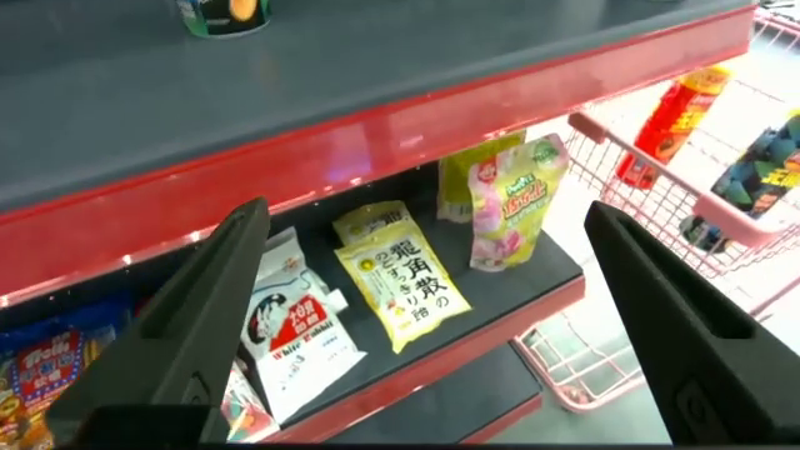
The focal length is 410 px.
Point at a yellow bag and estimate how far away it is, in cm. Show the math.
Position in the image: (390, 261)
Opposite edges: (368, 301), (438, 259)
Size in pixels = √((438 - 368)² + (301 - 259)²) = 82 px
True size ≈ 13.1 cm
Depth = focal length · true size / size in pixels = 410 · 13.1 / 82 = 65.5 cm
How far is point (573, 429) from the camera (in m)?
0.999
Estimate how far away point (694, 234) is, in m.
0.568
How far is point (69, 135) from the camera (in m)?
0.212
